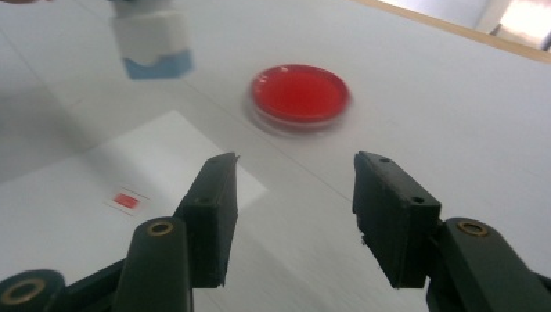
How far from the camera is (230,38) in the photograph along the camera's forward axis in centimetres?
32.3

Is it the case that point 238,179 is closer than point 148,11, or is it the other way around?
point 148,11

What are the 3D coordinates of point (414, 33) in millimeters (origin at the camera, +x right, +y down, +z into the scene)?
(161, -142, 352)

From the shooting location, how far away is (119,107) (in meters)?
0.229

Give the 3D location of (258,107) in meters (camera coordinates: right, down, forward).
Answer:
(-0.013, -0.035, 0.218)

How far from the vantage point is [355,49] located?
12.50 inches

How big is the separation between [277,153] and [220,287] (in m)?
0.093

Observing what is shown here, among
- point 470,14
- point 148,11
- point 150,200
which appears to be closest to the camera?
point 148,11

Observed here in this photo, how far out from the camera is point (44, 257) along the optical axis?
141mm

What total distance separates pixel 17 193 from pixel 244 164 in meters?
0.131

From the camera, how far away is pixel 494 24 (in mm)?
1703

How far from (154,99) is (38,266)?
140 millimetres

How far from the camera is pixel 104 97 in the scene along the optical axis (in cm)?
23.7

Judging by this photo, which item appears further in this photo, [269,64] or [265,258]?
[269,64]

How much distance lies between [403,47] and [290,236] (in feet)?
0.863

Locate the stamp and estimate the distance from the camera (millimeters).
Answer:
[148,38], 113 millimeters

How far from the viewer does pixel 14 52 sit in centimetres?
28.4

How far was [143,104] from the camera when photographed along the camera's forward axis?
23.2 centimetres
